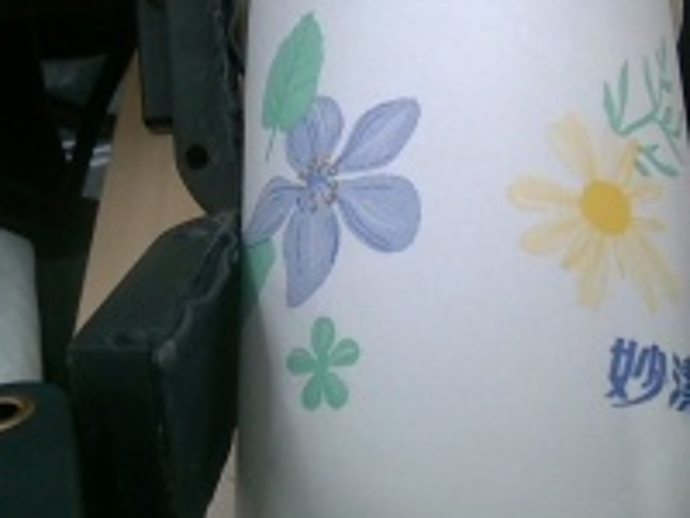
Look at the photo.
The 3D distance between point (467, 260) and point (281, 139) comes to 27 millimeters.
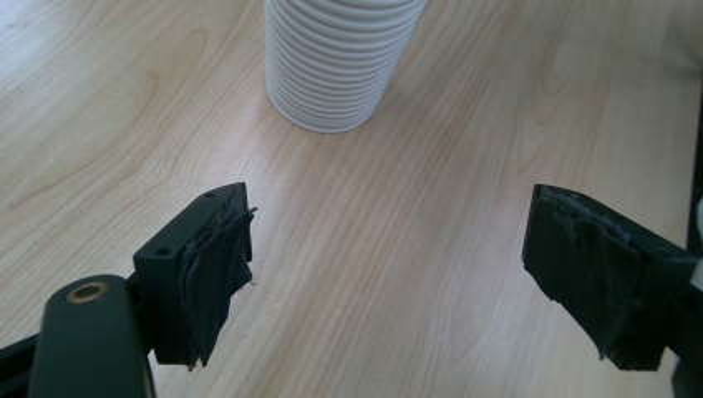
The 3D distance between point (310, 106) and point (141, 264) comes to 147 millimeters.
